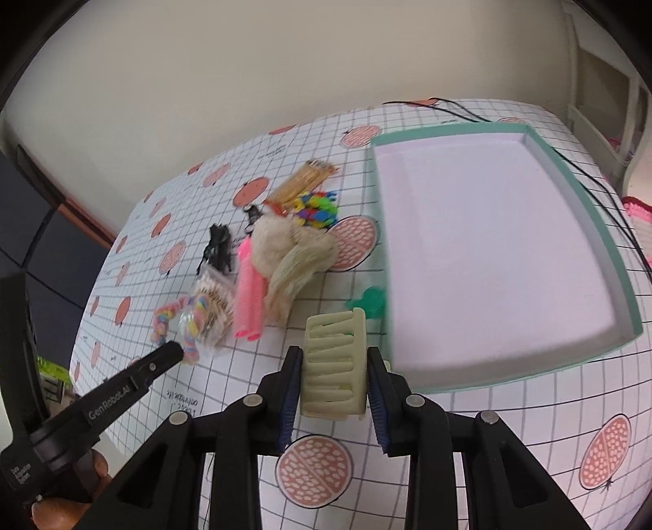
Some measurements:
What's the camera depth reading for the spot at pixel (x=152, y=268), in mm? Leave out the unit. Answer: 396
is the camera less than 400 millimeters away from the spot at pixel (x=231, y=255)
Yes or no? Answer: yes
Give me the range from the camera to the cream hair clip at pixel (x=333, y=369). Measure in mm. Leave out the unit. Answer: 106
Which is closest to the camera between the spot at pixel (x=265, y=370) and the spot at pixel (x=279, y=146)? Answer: spot at pixel (x=265, y=370)
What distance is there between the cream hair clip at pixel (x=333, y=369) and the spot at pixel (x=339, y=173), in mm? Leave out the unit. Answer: 278
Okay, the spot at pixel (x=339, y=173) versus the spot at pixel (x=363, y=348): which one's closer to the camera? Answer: spot at pixel (x=363, y=348)
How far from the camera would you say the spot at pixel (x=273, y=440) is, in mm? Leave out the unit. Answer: 65
